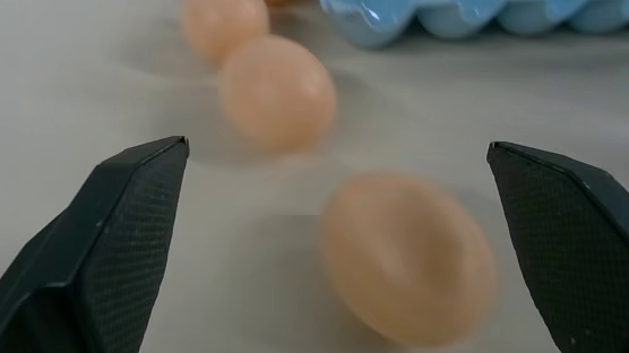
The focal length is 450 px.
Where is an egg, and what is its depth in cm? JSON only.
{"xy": [406, 257], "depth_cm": 10.4}
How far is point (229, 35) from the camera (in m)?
0.186
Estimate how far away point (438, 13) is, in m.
0.211
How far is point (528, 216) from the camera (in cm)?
8.6
